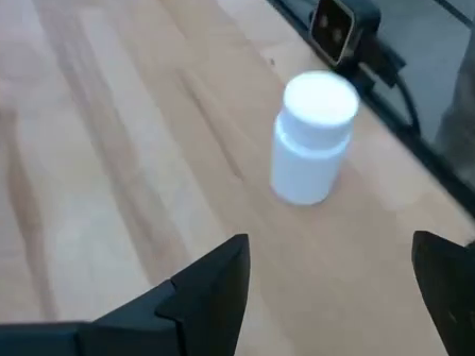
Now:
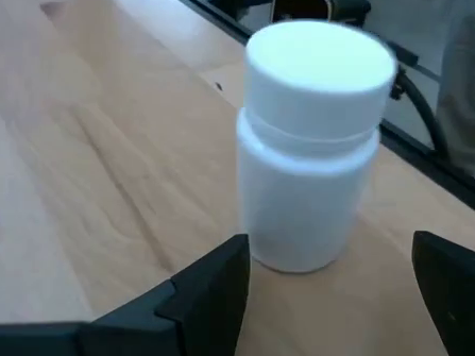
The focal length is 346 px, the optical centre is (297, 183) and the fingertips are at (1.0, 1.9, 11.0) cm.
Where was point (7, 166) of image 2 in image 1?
[147, 107]
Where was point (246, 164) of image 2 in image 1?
[276, 145]
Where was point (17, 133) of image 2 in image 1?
[148, 85]
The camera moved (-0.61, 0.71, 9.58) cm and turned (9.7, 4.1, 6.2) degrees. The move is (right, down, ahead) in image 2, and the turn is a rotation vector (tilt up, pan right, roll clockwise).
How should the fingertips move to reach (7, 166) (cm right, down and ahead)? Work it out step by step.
In image 1: (147, 107)
Lens distortion: small
Corrected for the turn = (147, 107) rotated by (-9.7, -4.1, -6.2) degrees = (115, 183)
Shift in x = 115 - 7 = 108 px
Pixels from centre = 115 - 297 = -182 px
Depth = (focal length * move right - pixels from centre * move ahead) / shift = (346 * (-0.61) - (-182) * 9.58) / 108 = (-211.06 - (-1743.56)) / 108 = 1532.5 / 108 = 14.2 cm
Right of the camera ~ -12.1 cm
Down from the camera ~ -0.7 cm
Offset = (right, down, depth) - fingertips = (-12.1, -0.7, 14.2) - (1.0, 1.9, 11.0) = (-13.1, -2.6, 3.2) cm
Between the fingers? no
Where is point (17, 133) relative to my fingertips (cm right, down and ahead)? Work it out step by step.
In image 1: (148, 85)
Lens distortion: small
Corrected for the turn = (148, 85) rotated by (-9.7, -4.1, -6.2) degrees = (116, 161)
Shift in x = 116 - 17 = 99 px
Pixels from centre = 116 - 297 = -181 px
Depth = (focal length * move right - pixels from centre * move ahead) / shift = (346 * (-0.61) - (-181) * 9.58) / 99 = (-211.06 - (-1733.98)) / 99 = 1522.92 / 99 = 15.4 cm
Right of the camera ~ -12.7 cm
Down from the camera ~ -2.3 cm
Offset = (right, down, depth) - fingertips = (-12.7, -2.3, 15.4) - (1.0, 1.9, 11.0) = (-13.7, -4.2, 4.4) cm
Between the fingers? no
